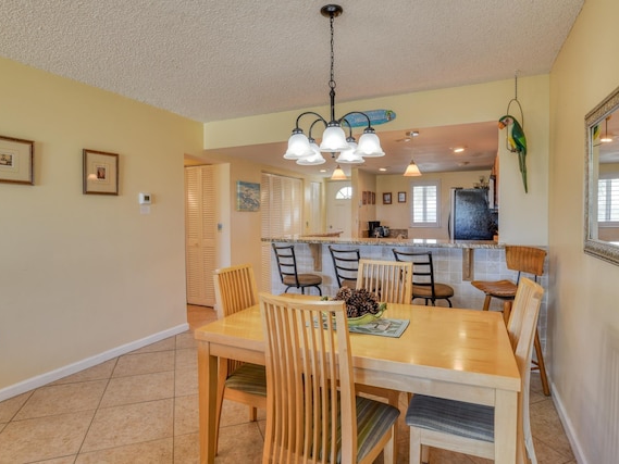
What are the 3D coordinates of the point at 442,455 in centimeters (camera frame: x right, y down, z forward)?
(70, 118, 197)

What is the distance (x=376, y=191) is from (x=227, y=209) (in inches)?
165

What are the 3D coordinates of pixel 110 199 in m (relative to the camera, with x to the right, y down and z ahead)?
(-1.77, -0.29, 3.28)

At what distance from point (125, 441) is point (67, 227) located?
1743 millimetres

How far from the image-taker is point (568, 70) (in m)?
2.28

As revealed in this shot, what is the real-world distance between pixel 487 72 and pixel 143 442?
341 cm

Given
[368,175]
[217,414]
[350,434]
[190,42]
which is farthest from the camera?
[368,175]

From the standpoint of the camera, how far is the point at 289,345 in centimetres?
139

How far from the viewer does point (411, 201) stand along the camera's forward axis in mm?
7839

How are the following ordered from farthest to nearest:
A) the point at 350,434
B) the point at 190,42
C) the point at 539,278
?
the point at 539,278, the point at 190,42, the point at 350,434

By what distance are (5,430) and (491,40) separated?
3.79 metres

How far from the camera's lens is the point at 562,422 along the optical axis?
2.22 meters

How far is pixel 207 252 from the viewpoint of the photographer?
4.87 meters

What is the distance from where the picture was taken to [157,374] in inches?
117

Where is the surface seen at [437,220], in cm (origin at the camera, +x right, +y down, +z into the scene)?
(264, -25, 766)

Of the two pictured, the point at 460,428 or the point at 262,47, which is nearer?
the point at 460,428

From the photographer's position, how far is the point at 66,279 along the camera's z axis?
2953 mm

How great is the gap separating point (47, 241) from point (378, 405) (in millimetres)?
2682

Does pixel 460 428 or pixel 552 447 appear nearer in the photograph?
pixel 460 428

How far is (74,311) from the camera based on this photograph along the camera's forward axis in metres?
3.01

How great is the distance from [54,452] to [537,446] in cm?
262

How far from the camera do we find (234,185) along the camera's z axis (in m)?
4.76

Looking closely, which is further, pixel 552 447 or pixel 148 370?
pixel 148 370
